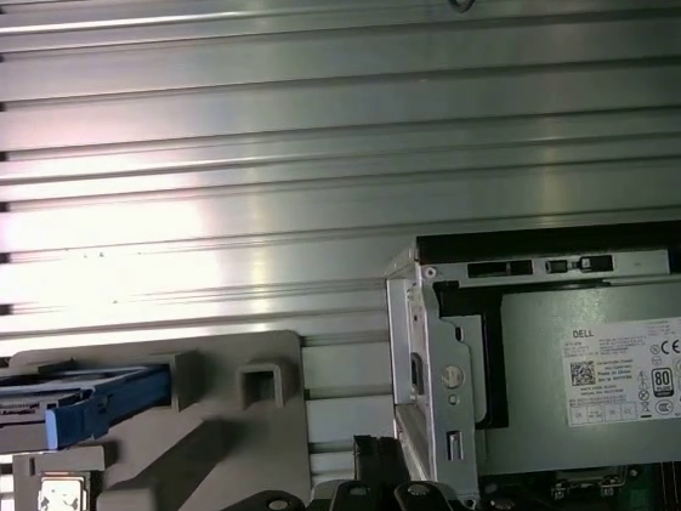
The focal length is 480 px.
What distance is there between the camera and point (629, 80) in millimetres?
377

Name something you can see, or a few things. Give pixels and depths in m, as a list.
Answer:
- disk (66, 404): 0.212 m
- grey holder block (247, 437): 0.352 m

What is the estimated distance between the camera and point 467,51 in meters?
0.381

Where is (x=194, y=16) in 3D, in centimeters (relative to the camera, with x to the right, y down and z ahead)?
(-11.6, -19.0, 38.9)

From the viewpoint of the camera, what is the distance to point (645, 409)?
199 mm

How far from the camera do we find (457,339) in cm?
19.0

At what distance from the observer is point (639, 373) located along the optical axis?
0.656 ft

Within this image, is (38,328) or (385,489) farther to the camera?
(38,328)

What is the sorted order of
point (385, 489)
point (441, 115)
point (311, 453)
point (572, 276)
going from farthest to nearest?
point (441, 115), point (311, 453), point (572, 276), point (385, 489)

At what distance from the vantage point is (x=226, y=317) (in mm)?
366

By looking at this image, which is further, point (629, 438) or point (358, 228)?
point (358, 228)

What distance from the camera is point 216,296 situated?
0.367 m

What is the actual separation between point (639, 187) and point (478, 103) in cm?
14.1

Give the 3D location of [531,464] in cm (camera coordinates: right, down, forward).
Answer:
(8.1, 8.9, 19.7)

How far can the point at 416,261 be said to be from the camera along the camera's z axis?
0.199m

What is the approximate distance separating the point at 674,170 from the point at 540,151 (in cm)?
10.7

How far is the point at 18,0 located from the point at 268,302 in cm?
31.5

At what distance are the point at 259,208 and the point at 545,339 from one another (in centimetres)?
23.9
